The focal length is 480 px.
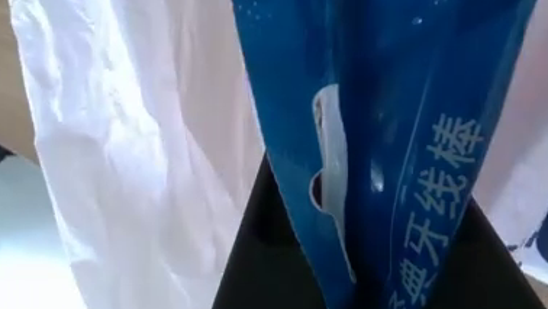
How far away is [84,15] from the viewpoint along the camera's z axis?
0.533 ft

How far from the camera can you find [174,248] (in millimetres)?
206

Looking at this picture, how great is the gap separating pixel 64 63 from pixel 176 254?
89mm

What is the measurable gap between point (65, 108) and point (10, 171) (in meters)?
1.901

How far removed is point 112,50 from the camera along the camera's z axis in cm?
16.7

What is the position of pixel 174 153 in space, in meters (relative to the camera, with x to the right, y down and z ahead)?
(-0.040, -0.001, 0.197)

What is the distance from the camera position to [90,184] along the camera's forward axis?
0.195 m

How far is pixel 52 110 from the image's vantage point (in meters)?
0.179

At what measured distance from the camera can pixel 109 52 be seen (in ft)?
0.550

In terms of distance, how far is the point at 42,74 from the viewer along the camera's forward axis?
173mm

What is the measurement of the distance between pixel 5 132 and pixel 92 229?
0.316 metres

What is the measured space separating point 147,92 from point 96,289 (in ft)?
0.280

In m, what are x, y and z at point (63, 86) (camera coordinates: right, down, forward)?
(-0.076, -0.025, 0.175)

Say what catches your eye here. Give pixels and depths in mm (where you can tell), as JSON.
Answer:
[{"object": "shopping bag", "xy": [129, 97], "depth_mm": 178}, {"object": "packet", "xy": [403, 84]}]

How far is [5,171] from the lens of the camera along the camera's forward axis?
186.3cm
